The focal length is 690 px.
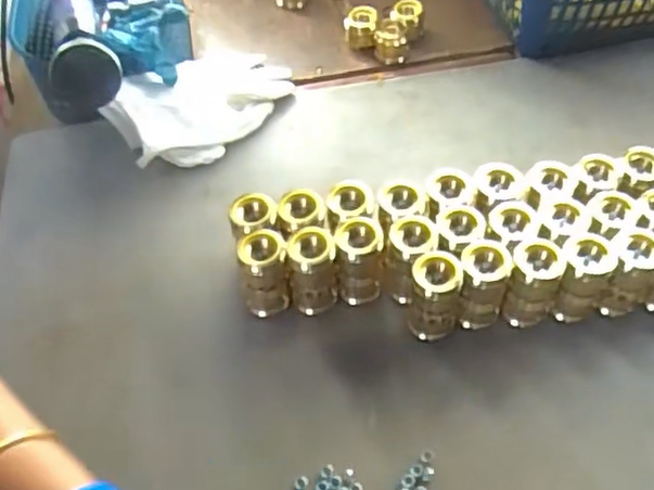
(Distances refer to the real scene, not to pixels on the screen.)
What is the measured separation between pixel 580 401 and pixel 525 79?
0.989ft

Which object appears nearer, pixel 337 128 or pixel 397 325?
pixel 397 325

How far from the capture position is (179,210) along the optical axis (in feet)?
1.76

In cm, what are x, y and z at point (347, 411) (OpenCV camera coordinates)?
(1.3, 10.5, 43.9)

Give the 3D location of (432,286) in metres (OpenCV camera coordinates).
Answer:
(0.065, 0.026, 0.426)

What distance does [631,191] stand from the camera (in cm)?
46.6

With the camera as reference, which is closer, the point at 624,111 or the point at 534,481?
the point at 534,481

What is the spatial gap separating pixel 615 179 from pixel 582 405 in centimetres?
15.4

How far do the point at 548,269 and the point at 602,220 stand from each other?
0.187ft

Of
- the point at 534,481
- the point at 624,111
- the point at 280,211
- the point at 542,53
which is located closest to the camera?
the point at 534,481

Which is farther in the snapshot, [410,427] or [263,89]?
[263,89]

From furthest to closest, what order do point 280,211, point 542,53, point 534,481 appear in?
point 542,53, point 280,211, point 534,481

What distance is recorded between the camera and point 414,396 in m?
0.44

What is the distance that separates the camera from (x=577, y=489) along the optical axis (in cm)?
40.2

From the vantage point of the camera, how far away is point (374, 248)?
447mm

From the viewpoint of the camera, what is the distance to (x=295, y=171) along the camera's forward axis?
0.56m

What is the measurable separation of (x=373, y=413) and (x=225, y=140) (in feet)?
0.85

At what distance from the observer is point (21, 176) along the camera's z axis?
58.0 cm

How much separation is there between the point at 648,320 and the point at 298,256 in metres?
0.24

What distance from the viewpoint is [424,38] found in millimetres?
661

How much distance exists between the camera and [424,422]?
1.410 ft

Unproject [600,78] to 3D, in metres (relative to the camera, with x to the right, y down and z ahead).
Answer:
(0.236, -0.144, 0.594)

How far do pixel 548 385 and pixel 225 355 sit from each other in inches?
8.33
